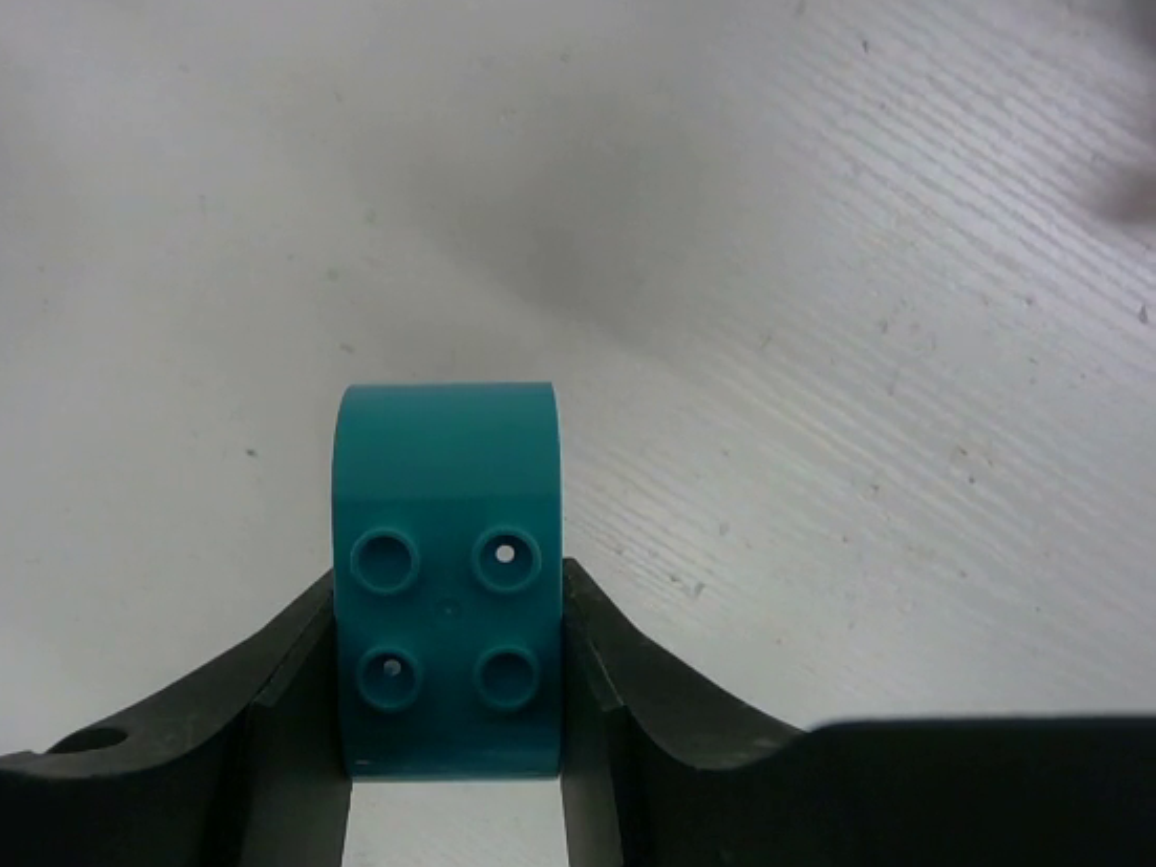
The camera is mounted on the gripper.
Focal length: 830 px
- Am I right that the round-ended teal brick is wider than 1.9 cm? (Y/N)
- Y.
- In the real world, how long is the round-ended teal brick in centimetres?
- 6 cm.
